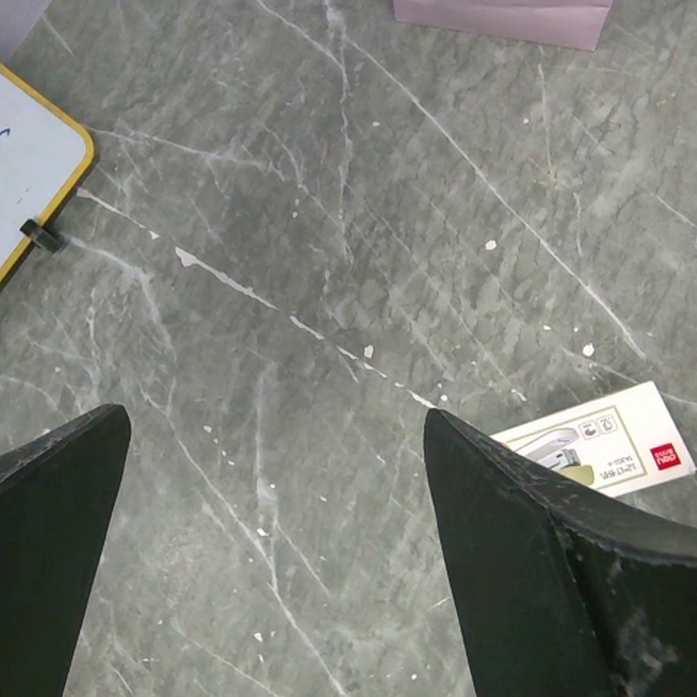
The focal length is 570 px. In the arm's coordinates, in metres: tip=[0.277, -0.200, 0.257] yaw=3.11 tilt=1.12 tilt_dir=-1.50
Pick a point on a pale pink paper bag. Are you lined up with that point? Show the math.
Pale pink paper bag: pixel (564, 22)
Where the gripper would land if lowered vertically: (384, 465)
Error right in the picture: about 0.138 m
Error up in the picture: about 0.298 m
Picture right, in the arm's axes = (cos(yaw), sin(yaw)) = (cos(3.11), sin(3.11)) = (-1.000, 0.032)
Picture up, in the arm's axes = (-sin(yaw), cos(yaw)) = (-0.032, -1.000)
Move = error right * picture right + error up * picture up = 0.138 * (-1.000, 0.032) + 0.298 * (-0.032, -1.000) = (-0.148, -0.294) m
Target = tip + move = (0.277, -0.200) + (-0.148, -0.294) = (0.129, -0.494) m
Length of the move = sqrt((-0.148)^2 + (-0.294)^2) = 0.329 m
Lined up (within 0.02 m)? 0.329 >= 0.02, so no
